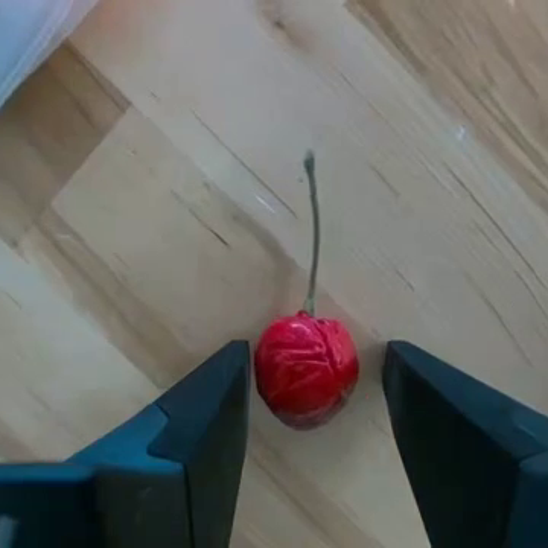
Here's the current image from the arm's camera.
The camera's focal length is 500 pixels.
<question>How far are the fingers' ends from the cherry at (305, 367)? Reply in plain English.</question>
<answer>Something like 1.5 centimetres.</answer>
